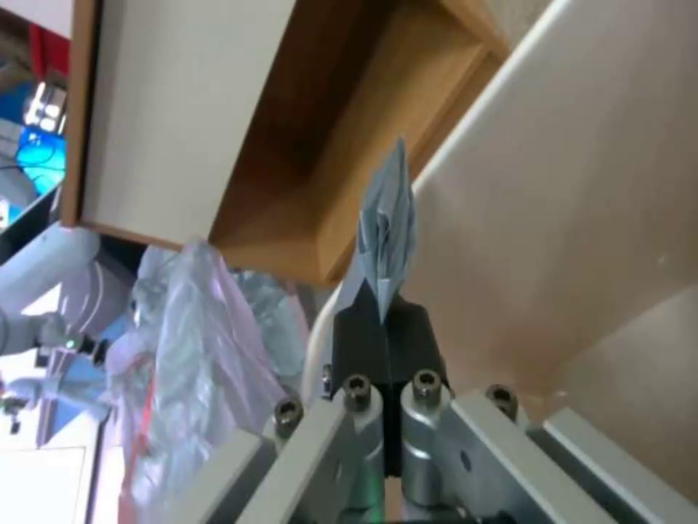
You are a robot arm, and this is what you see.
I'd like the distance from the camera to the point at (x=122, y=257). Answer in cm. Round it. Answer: ~134 centimeters
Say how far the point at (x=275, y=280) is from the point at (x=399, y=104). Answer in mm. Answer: ~390 millimeters
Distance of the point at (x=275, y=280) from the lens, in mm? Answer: ~763 millimeters
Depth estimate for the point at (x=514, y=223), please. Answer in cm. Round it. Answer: ~22 centimeters
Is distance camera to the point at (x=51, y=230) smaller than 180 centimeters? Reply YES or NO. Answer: YES
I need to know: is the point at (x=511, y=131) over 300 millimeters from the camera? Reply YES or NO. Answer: NO
